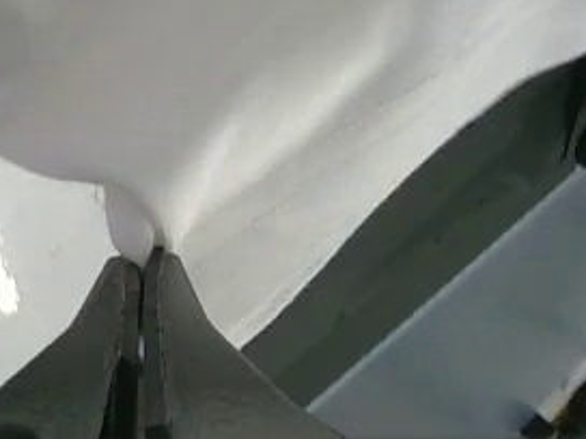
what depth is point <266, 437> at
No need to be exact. About 8 centimeters from the camera.
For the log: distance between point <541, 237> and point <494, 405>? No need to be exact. approx 21 centimeters
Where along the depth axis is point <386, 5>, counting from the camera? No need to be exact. Approximately 16 centimeters.
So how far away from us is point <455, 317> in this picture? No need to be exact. It's roughly 52 centimeters from the lens.
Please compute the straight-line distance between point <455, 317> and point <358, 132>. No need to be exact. About 37 centimeters apart.
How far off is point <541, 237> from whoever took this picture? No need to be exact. 57 centimeters from the camera.
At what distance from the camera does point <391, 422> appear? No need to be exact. Around 55 centimeters.
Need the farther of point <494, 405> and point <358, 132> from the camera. Point <494, 405> is farther.
